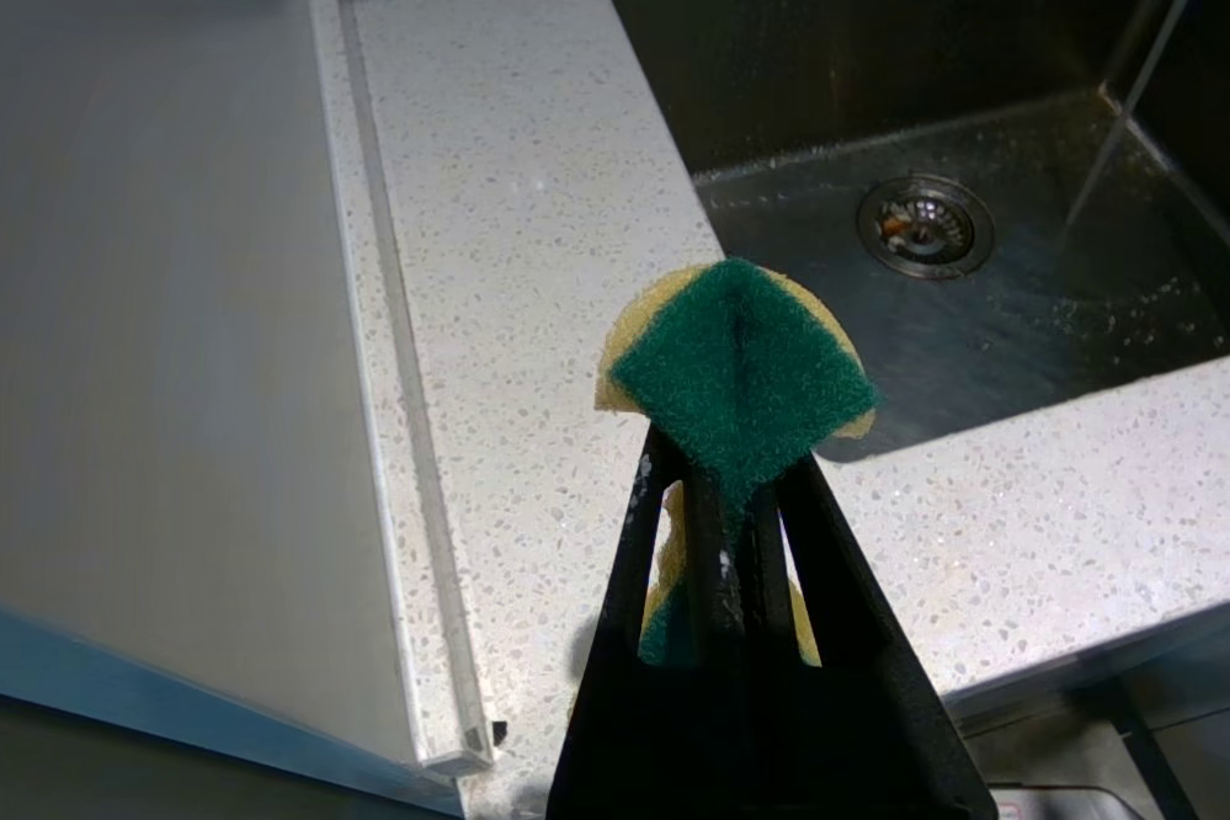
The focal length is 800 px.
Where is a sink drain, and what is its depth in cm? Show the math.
Pixel: (927, 235)
Opposite edges: (858, 227), (991, 227)
Size in pixels = 991 - 858 = 133 px
Real size ≈ 11.6 cm
Depth = focal length × real size / size in pixels = 800 × 11.6 / 133 = 69.8 cm
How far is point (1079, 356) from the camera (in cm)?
63.2
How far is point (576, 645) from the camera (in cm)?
30.7
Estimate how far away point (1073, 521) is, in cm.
32.6
